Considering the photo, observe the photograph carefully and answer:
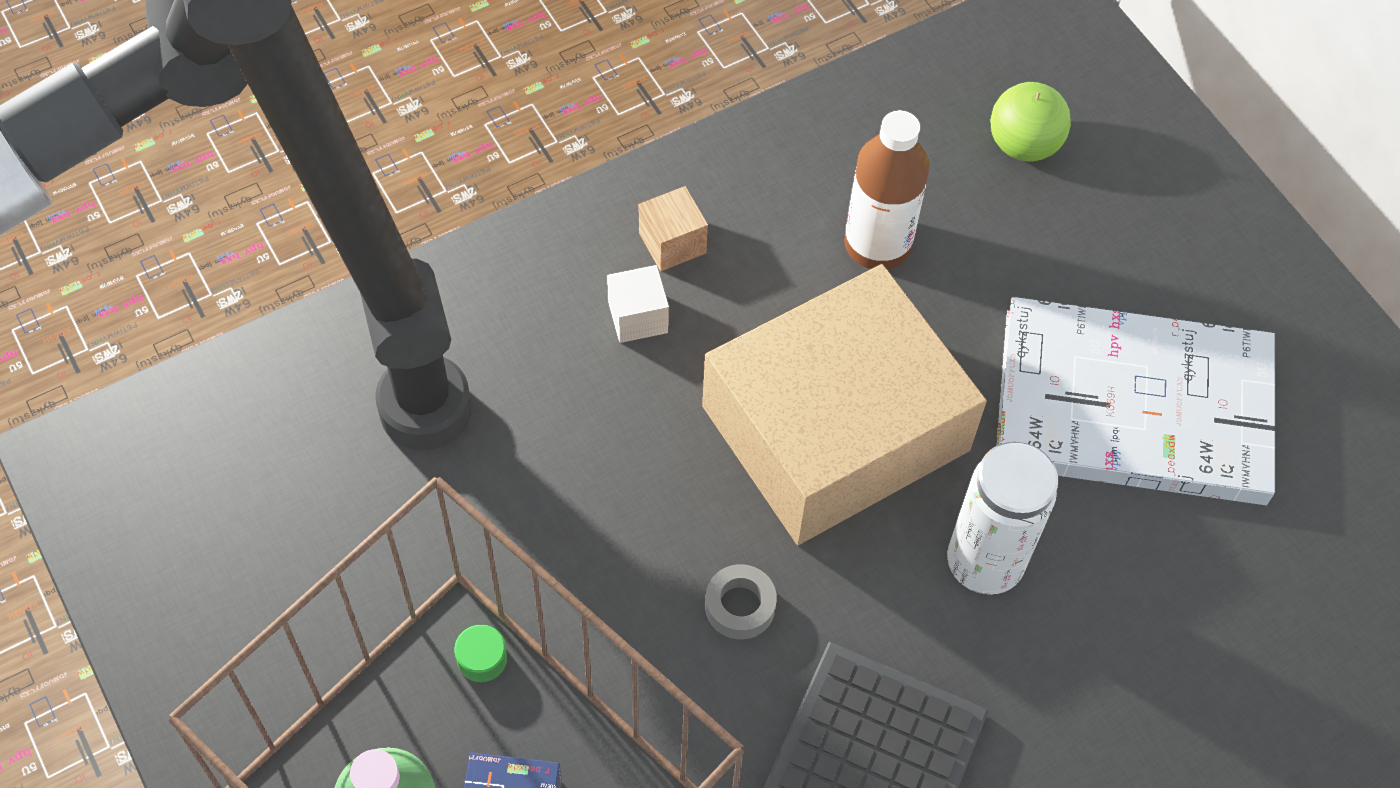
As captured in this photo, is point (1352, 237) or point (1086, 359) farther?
point (1352, 237)

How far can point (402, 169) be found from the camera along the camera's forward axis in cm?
278.7

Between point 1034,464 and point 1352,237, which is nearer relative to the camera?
point 1034,464

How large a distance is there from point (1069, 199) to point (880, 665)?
0.48 m

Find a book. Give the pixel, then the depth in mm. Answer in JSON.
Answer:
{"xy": [1141, 399], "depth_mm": 1523}

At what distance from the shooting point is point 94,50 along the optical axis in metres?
2.88

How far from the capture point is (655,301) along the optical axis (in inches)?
60.36

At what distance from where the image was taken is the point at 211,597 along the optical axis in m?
1.44

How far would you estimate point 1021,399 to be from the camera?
1520 mm

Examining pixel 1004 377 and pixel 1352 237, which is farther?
pixel 1352 237

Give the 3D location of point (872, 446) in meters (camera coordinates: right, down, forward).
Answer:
(0.131, 0.040, 1.422)

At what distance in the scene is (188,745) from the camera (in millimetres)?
1258

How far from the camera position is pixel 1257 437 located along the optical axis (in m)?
1.51

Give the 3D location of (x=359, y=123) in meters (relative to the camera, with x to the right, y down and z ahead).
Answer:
(-0.515, -0.409, 2.826)

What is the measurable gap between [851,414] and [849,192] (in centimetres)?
28.2

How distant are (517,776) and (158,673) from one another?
296mm

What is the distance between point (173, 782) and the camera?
1.37 m

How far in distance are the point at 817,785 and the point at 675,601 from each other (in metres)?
0.18
